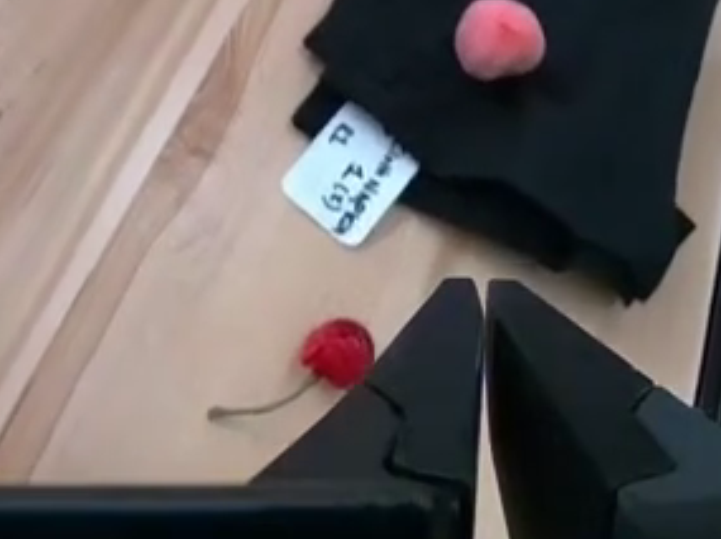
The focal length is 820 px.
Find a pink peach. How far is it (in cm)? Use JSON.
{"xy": [497, 39], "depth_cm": 31.2}
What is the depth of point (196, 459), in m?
0.247
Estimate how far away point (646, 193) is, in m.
0.320
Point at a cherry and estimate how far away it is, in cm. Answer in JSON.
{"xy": [335, 353], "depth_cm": 25.8}
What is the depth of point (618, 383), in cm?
7.4
